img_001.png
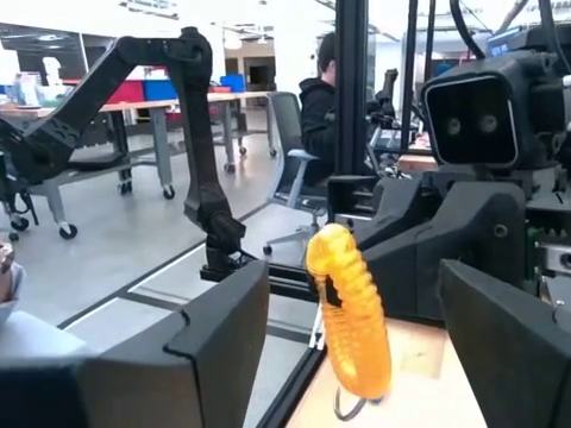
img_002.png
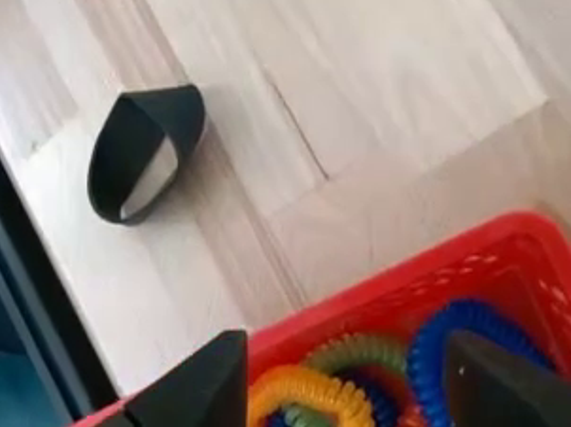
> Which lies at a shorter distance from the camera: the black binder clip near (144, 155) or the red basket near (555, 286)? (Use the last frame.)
The red basket sits closer.
